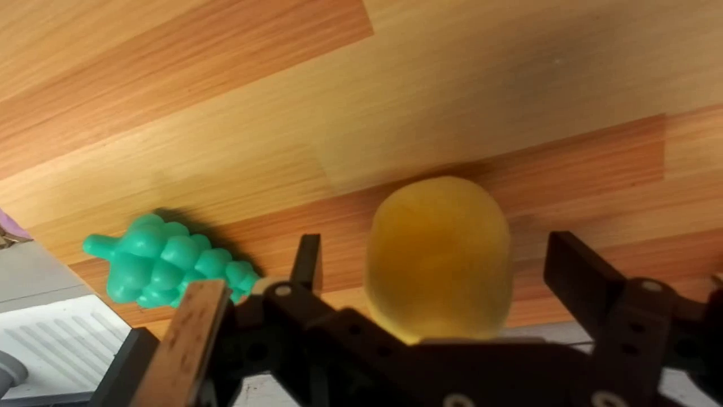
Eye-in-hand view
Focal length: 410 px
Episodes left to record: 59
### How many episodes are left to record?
59 episodes

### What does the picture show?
A black gripper is over a wood-patterned surface, with a rounded yellow object between its jaws and a bumpy green object to the left.

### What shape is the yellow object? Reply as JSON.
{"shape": "rounded"}

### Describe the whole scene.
The view looks down on a surface with a striped wood pattern in light and reddish-brown tones. A blurry, rounded yellow object sits between the jaws of a black gripper, and a green object like a bunch of grapes lies to the left. Part of a white ridged item shows in the lower left corner.

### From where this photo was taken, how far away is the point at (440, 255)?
The point at (440, 255) sits about 142 mm away.

